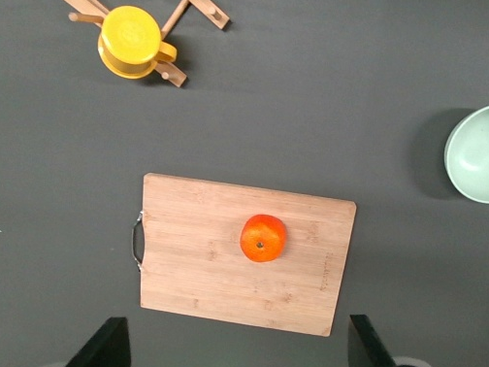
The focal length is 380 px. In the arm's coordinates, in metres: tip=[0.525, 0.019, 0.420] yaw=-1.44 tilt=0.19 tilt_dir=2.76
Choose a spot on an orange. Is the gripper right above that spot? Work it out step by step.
Orange: pixel (264, 232)
Spot straight below the gripper: (282, 169)
Offset right in the picture: about -0.024 m
Offset up in the picture: about -0.081 m
Picture right, in the arm's axes = (cos(yaw), sin(yaw)) = (cos(-1.44), sin(-1.44)) = (0.130, -0.991)
Picture up, in the arm's axes = (-sin(yaw), cos(yaw)) = (0.991, 0.130)
Move = offset right * picture right + offset up * picture up = -0.024 * (0.130, -0.991) + (-0.081) * (0.991, 0.130) = (-0.083, 0.013) m
Goal = tip + move = (0.525, 0.019) + (-0.083, 0.013) = (0.442, 0.032) m
Distance to move = sqrt((-0.083)^2 + 0.013^2) = 0.084 m
Lined up (within 0.02 m)? 0.084 >= 0.02, so no
